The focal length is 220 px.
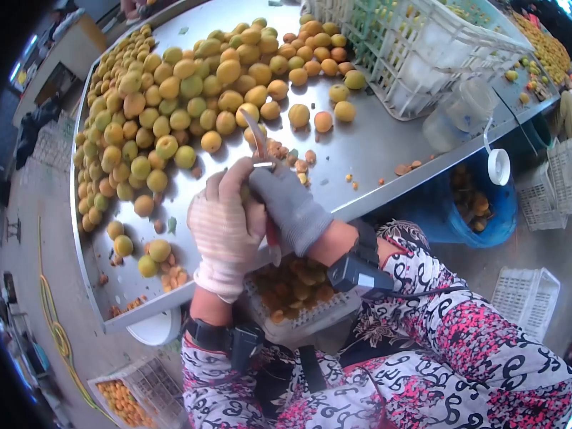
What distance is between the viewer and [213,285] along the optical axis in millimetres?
235

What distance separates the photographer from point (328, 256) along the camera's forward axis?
0.782ft

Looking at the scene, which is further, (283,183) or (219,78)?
(219,78)

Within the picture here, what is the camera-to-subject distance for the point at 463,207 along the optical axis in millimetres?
507

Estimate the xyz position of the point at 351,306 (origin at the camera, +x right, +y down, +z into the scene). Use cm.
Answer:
(14.7, 21.5, 46.0)

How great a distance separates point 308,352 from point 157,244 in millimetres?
348

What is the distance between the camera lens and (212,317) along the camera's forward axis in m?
0.23

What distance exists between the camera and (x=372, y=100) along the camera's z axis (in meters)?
0.40

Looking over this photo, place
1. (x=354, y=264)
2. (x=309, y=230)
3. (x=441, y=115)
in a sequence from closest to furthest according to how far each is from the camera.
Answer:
(x=354, y=264), (x=309, y=230), (x=441, y=115)

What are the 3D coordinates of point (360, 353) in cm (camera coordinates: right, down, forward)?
(12.7, 25.4, 32.2)

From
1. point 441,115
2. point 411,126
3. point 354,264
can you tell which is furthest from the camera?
point 411,126

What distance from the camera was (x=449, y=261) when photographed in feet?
2.36

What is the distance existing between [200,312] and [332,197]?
27.6 cm

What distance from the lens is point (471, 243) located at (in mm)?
375

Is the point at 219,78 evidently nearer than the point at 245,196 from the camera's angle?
No

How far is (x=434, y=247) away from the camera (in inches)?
28.76

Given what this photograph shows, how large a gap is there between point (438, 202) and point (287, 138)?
389 mm

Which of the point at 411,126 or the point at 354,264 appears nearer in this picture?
the point at 354,264

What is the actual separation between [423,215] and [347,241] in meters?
0.42

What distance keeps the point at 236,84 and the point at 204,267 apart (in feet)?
1.12

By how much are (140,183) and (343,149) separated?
1.349ft

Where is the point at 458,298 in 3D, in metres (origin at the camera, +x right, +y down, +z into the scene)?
(0.194, 0.098, 0.180)

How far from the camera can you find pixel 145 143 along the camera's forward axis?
35.8 centimetres
